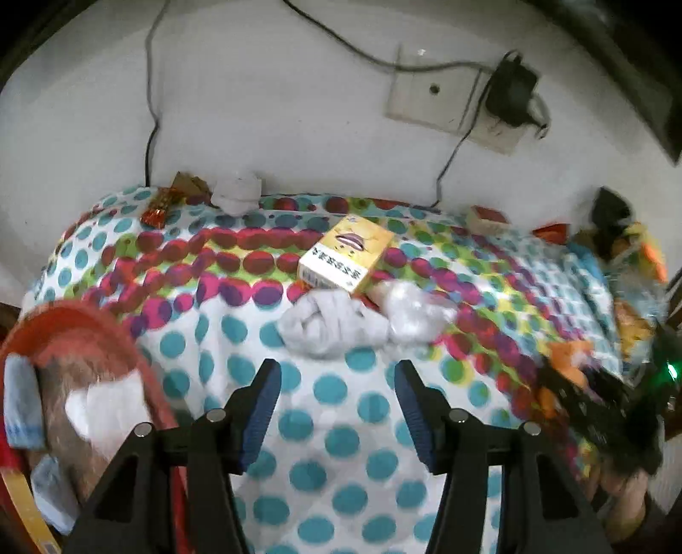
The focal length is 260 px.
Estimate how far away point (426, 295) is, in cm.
19.5
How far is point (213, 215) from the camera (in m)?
0.271
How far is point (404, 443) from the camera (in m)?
0.168
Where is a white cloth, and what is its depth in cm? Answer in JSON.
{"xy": [327, 324], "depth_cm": 17.9}
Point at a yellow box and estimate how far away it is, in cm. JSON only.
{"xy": [344, 258], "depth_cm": 22.1}
